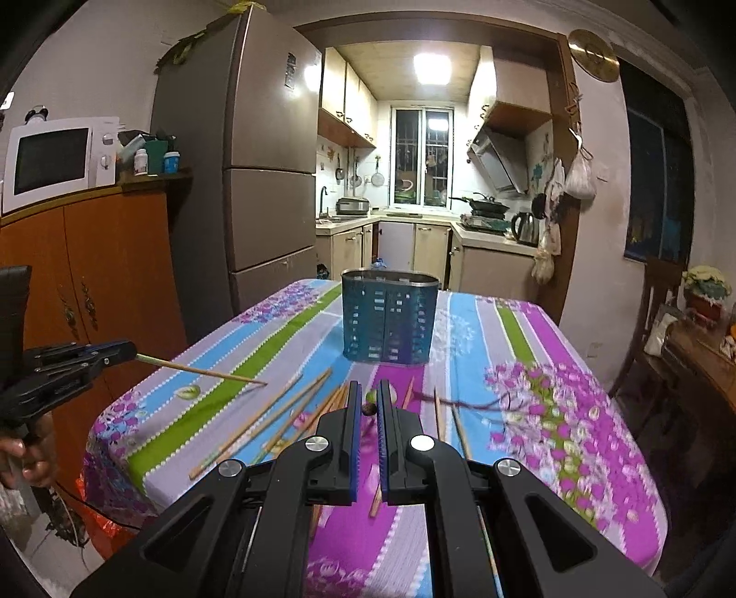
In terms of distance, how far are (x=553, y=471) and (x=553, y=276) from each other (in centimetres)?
142.7

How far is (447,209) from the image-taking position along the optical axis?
131.58 inches

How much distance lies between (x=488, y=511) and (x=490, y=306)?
2.440 ft

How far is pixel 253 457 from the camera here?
0.273 m

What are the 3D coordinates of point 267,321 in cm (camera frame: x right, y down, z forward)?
(-22.5, 1.7, 61.8)

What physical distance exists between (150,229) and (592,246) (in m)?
1.947

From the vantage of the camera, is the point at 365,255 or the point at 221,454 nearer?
the point at 221,454

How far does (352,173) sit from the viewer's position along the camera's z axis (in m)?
3.283

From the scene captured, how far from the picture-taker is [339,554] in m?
0.175

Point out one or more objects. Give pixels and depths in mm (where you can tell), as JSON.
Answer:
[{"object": "kettle", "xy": [525, 229], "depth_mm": 1546}, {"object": "microwave", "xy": [55, 161]}, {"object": "range hood", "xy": [499, 161], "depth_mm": 1927}, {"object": "barred window", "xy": [423, 157]}, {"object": "tall refrigerator", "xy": [267, 184], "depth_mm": 922}]

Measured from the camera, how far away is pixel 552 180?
1154 mm

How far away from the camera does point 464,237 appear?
5.337ft

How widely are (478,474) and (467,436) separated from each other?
0.906 ft

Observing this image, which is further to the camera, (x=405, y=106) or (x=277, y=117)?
(x=405, y=106)

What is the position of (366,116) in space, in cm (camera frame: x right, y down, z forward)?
(-0.4, -211.1, 250.2)

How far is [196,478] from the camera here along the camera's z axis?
0.755ft

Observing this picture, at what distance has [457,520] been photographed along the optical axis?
49mm

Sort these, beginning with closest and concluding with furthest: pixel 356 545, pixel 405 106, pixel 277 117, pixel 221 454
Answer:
1. pixel 356 545
2. pixel 221 454
3. pixel 277 117
4. pixel 405 106
